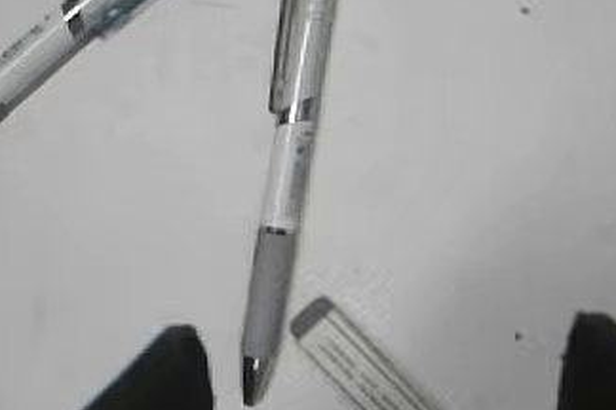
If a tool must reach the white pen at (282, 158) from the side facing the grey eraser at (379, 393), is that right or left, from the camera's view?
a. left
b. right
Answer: b. right
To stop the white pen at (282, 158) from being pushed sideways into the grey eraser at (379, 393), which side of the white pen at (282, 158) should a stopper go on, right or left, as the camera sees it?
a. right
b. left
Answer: a. right
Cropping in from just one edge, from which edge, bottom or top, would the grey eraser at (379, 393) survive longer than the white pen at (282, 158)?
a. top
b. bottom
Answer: a. top
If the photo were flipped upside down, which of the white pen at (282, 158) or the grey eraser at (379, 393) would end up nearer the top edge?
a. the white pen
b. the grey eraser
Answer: b. the grey eraser
